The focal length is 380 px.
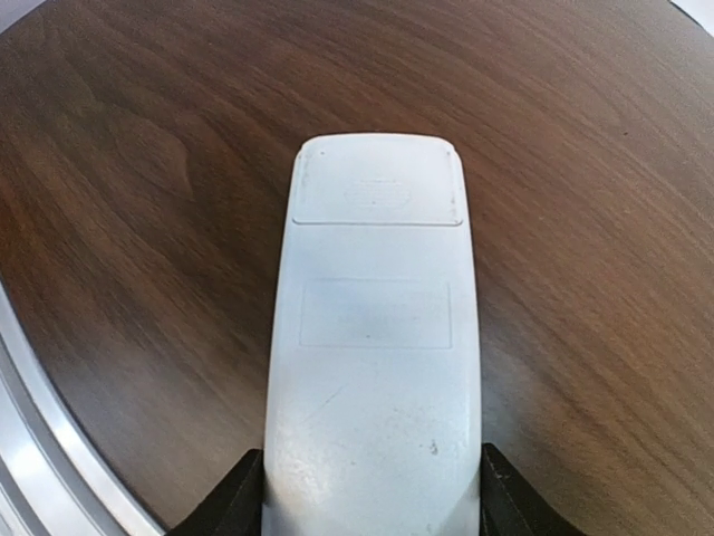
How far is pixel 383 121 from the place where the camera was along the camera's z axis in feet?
0.482

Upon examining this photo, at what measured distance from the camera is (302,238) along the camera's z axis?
102 millimetres

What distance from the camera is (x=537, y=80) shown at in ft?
0.558

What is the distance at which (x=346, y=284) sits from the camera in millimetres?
95

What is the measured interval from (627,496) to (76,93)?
30.7cm

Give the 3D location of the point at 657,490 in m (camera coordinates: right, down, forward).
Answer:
(0.111, 0.085, 0.094)

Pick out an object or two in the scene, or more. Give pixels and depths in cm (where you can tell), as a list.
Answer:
- battery cover (378, 195): 10.6 cm
- white remote control (374, 336): 9.0 cm
- metal rail (45, 448)

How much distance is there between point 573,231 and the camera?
13.4cm

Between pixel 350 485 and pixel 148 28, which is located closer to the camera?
pixel 350 485

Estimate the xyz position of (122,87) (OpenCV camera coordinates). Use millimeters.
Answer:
(-121, -89, 149)

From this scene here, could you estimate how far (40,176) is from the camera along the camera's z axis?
4.98 inches

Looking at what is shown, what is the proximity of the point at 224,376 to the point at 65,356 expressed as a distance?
6.2 centimetres

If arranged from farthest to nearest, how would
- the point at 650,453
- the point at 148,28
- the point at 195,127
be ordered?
the point at 148,28 > the point at 195,127 > the point at 650,453

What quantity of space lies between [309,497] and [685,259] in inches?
7.28

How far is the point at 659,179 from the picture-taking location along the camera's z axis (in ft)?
0.501

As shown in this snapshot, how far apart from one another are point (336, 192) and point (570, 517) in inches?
5.07

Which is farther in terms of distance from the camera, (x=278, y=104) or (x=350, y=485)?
(x=278, y=104)

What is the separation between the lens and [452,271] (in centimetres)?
9.6
